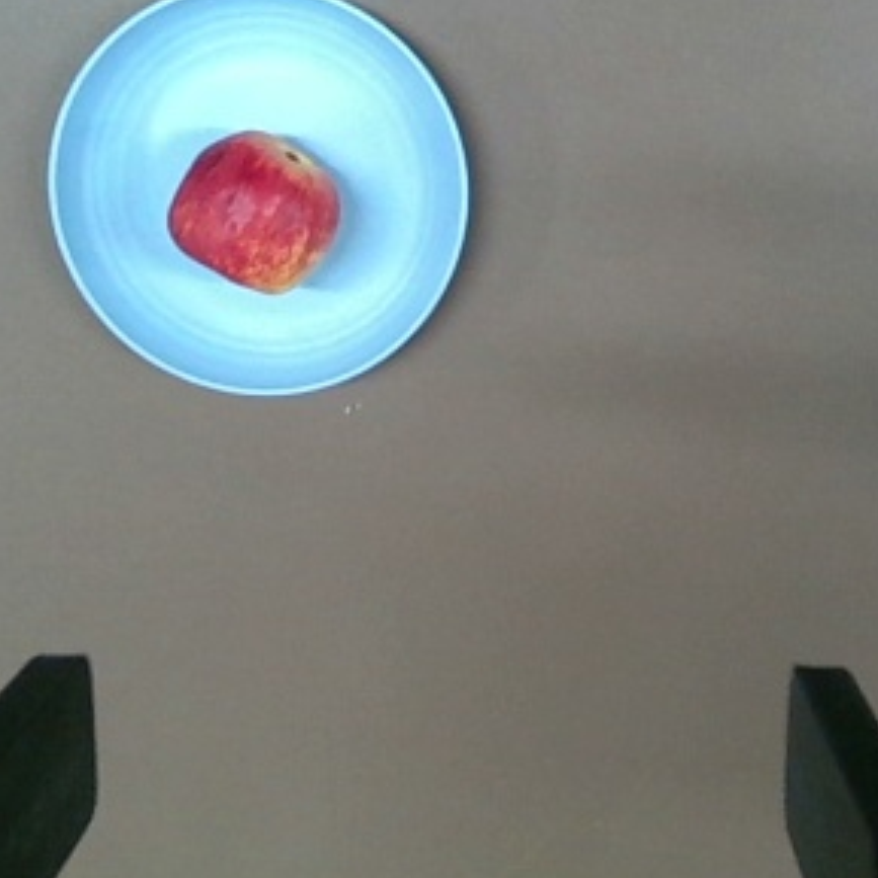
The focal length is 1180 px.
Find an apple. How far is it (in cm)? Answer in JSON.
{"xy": [253, 208], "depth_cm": 51.2}
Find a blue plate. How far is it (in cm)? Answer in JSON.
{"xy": [214, 62], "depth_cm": 56.3}
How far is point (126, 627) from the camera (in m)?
0.631
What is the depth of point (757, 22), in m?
0.572
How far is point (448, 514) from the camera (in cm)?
62.1
